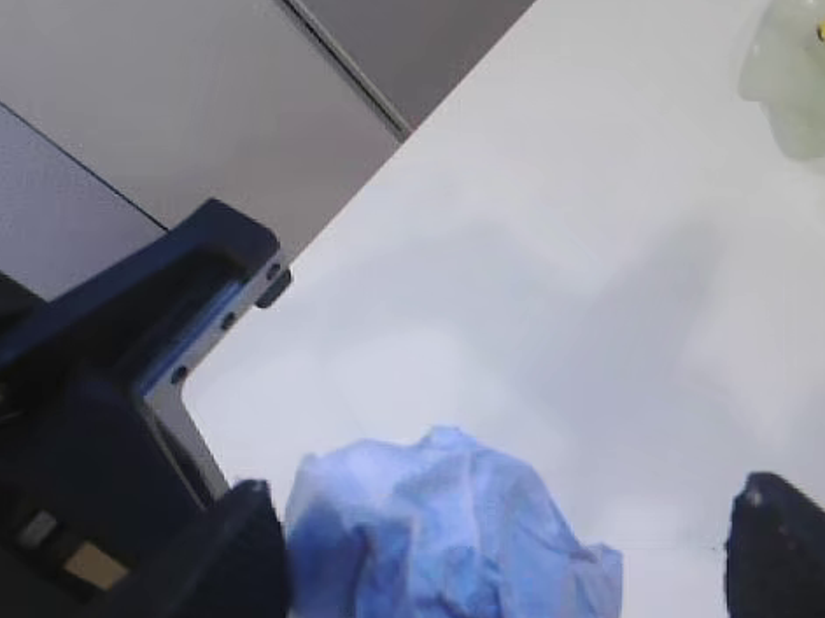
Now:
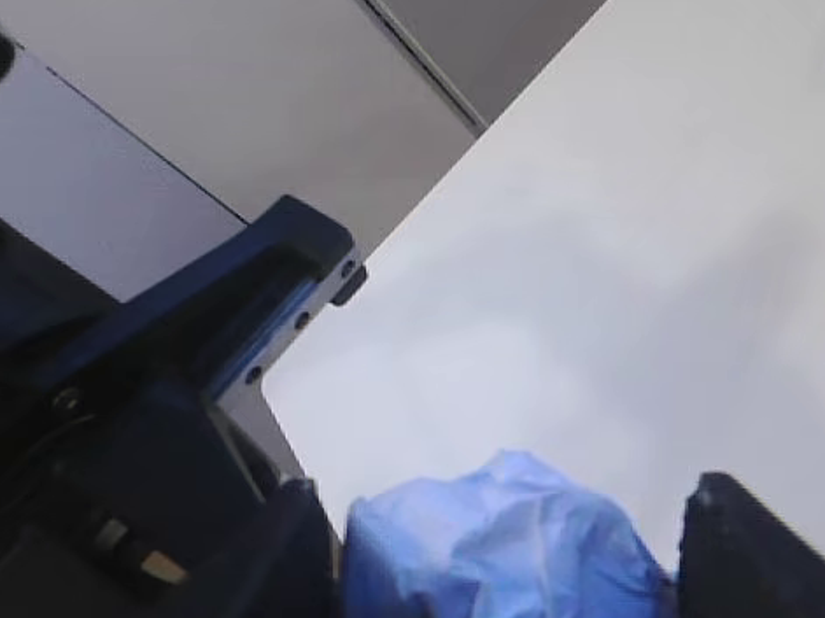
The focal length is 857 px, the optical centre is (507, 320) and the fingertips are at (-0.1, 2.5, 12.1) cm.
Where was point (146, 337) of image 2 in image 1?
[72, 334]
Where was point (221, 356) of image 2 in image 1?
[147, 355]
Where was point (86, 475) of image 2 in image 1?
[13, 470]
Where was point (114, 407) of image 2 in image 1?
[41, 403]
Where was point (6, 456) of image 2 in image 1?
out of view
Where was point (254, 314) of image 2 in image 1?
[180, 315]
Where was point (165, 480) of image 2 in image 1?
[100, 476]
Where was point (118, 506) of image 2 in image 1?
[46, 500]
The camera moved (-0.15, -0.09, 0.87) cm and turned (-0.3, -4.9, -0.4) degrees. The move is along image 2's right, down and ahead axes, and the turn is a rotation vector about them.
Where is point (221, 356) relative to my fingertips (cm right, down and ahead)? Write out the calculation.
Same point in image 1: (147, 355)
Lens distortion: small
Without the rotation = (147, 355) rotated by (0.3, 4.9, 0.4) degrees = (230, 347)
Disparity in x = 230 - 221 = 9 px, too small to triangulate
Depth ≈ 19.4 cm
Right of the camera = (x - centre x) * depth / focal length = (221 - 507) * 19.4 / 857 = -6.5 cm
Down from the camera = (y - centre y) * depth / focal length = (356 - 320) * 19.4 / 857 = 0.8 cm
From the fingertips = (right, down, depth) - fingertips = (-6.5, 0.8, 19.4) - (-0.1, 2.5, 12.1) = (-6.4, -1.7, 7.3) cm
Would closing now pinch that exact spot? no
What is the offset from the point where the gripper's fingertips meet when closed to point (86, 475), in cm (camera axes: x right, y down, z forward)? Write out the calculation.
Same point in image 1: (13, 470)
Lens distortion: small, but the shift is too small to rely on once the turn is undone
Depth ≈ 16.9 cm
Right of the camera = (x - centre x) * depth / focal length = (86 - 507) * 16.9 / 857 = -8.3 cm
Down from the camera = (y - centre y) * depth / focal length = (475 - 320) * 16.9 / 857 = 3.1 cm
From the fingertips = (right, down, depth) - fingertips = (-8.3, 3.1, 16.9) - (-0.1, 2.5, 12.1) = (-8.2, 0.6, 4.8) cm
Would closing now pinch that exact spot? no
